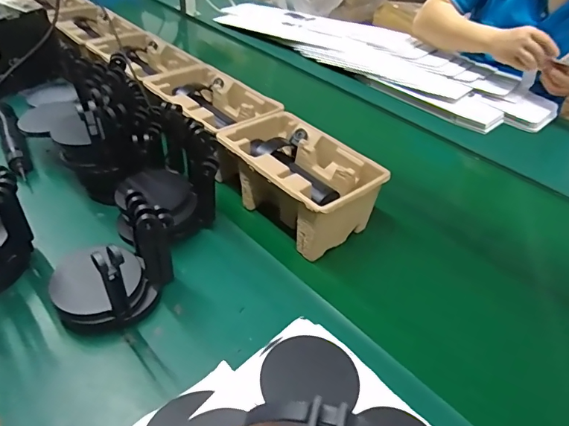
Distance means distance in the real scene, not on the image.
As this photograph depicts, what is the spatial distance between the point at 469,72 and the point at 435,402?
82.0 cm

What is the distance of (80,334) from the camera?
0.48 meters

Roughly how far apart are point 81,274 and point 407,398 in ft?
1.32

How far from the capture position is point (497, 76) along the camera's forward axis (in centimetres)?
102.8

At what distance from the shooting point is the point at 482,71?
1.04 metres

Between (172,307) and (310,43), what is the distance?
88.1cm

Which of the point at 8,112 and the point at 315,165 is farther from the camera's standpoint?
the point at 8,112

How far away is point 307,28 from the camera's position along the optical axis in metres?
1.23

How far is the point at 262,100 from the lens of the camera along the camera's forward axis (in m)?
0.73

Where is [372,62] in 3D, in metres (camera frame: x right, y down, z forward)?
(0.227, -0.391, 1.102)

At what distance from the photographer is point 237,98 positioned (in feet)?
2.54

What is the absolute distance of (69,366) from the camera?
1.505ft

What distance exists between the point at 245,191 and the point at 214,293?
17.9 cm

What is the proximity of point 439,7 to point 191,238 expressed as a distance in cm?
89.0

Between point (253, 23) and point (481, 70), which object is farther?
point (253, 23)

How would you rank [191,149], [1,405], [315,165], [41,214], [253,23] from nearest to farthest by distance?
[1,405]
[191,149]
[315,165]
[41,214]
[253,23]

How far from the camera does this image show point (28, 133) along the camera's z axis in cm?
67.2

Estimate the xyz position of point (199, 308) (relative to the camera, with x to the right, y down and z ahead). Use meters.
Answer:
(-0.105, 0.117, 0.521)

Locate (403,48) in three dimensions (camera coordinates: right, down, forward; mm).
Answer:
(313, -432, 1117)

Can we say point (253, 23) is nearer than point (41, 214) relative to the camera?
No

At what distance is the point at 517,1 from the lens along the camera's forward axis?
1.03 m

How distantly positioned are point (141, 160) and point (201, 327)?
275 mm

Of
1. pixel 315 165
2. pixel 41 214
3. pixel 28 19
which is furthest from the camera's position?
pixel 28 19
